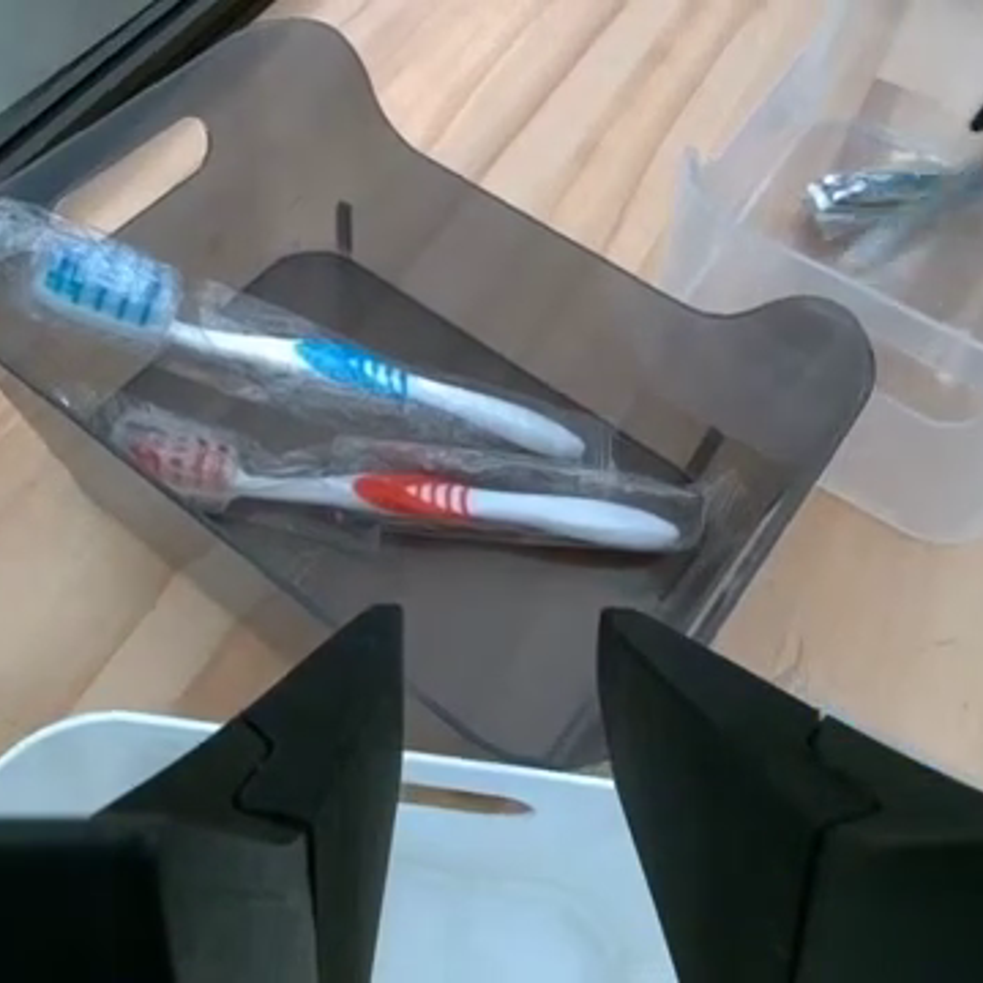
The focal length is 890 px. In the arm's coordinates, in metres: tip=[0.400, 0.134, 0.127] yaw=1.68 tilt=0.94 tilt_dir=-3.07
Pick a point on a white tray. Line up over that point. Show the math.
White tray: at (473, 847)
Going straight down, the gripper lands at: (451, 845)
Offset right in the picture: about 0.005 m
Offset up in the picture: about 0.000 m
Picture right, in the arm's axes = (cos(yaw), sin(yaw)) = (cos(1.68), sin(1.68)) = (-0.109, 0.994)
Picture up, in the arm's axes = (-sin(yaw), cos(yaw)) = (-0.994, -0.109)
Move = offset right * picture right + offset up * picture up = 0.005 * (-0.109, 0.994) + 0.000 * (-0.994, -0.109) = (-0.001, 0.005) m
Goal = tip + move = (0.400, 0.134) + (-0.001, 0.005) = (0.399, 0.139) m
Length of the move = sqrt((-0.001)^2 + 0.005^2) = 0.005 m
Lined up before the move (within 0.02 m)? 0.005 < 0.02, so yes
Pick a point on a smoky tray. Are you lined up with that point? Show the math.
Smoky tray: at (787, 356)
Going straight down, the gripper lands at: (451, 845)
Offset right in the picture: about 0.083 m
Offset up in the picture: about 0.108 m
Picture right, in the arm's axes = (cos(yaw), sin(yaw)) = (cos(1.68), sin(1.68)) = (-0.109, 0.994)
Picture up, in the arm's axes = (-sin(yaw), cos(yaw)) = (-0.994, -0.109)
Move = offset right * picture right + offset up * picture up = 0.083 * (-0.109, 0.994) + 0.108 * (-0.994, -0.109) = (-0.116, 0.071) m
Goal = tip + move = (0.400, 0.134) + (-0.116, 0.071) = (0.284, 0.205) m
Length of the move = sqrt((-0.116)^2 + 0.071^2) = 0.136 m
Lined up (within 0.02 m)? 0.136 >= 0.02, so no
